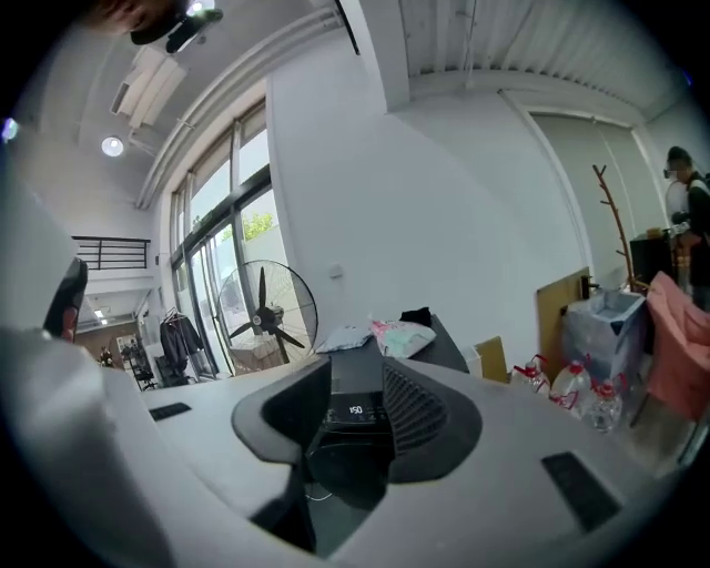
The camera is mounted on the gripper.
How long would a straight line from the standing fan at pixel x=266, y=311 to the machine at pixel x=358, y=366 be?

approx. 91.8 centimeters

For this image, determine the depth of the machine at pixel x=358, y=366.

approx. 56.7 centimeters

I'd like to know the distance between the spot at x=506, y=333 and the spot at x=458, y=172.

approx. 135.4 centimeters

